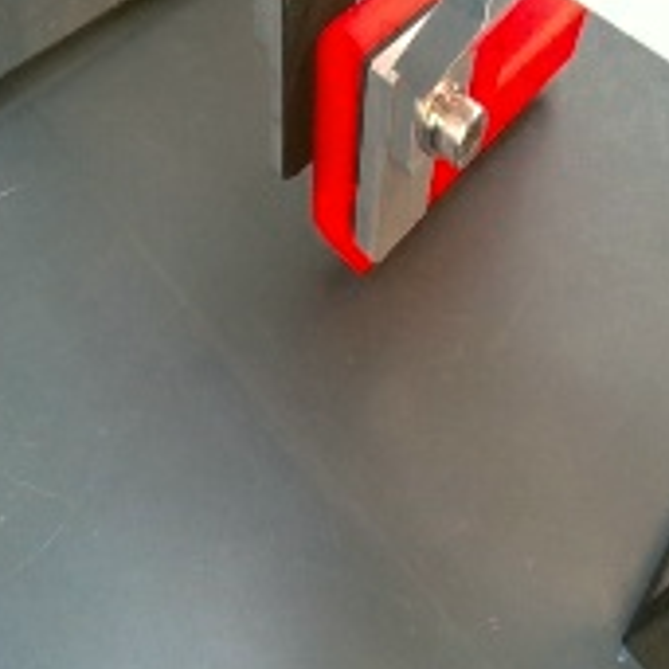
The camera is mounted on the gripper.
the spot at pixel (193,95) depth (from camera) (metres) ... 0.20
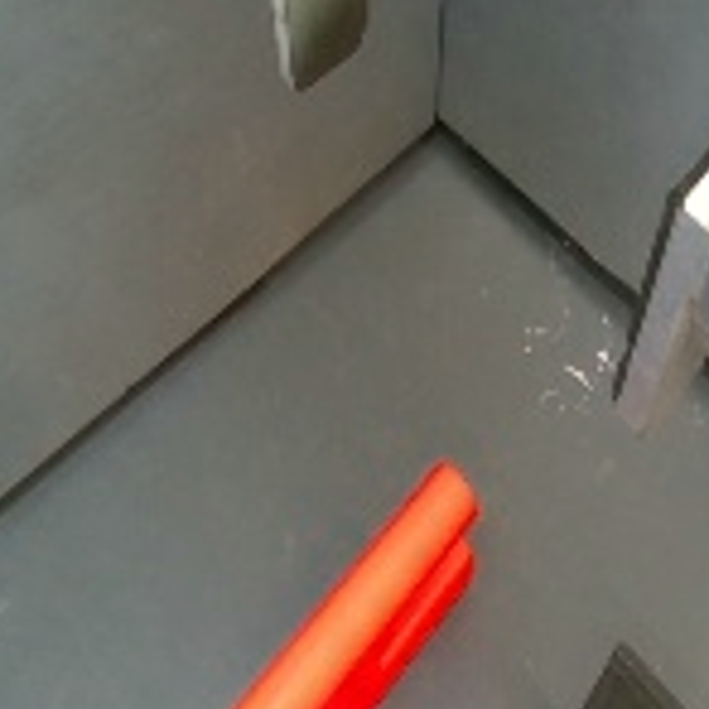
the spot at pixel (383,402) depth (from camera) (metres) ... 0.34
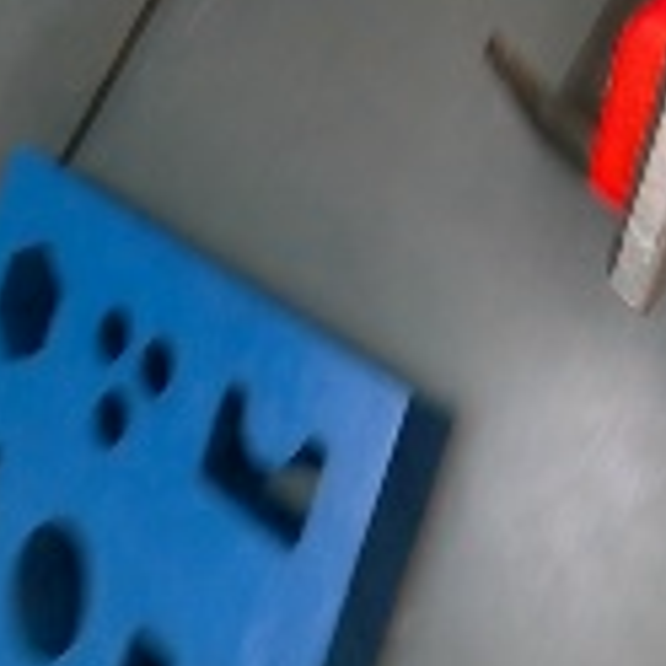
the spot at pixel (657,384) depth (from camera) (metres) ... 0.31
